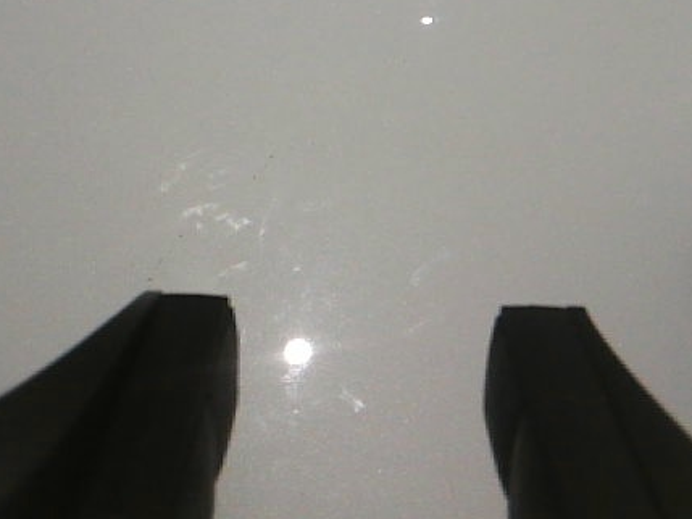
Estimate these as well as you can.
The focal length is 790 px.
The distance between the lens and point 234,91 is 479 millimeters.
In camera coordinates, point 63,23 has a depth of 528 millimeters.
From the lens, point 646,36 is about 493 millimeters away.
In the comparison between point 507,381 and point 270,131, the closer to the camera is point 507,381.
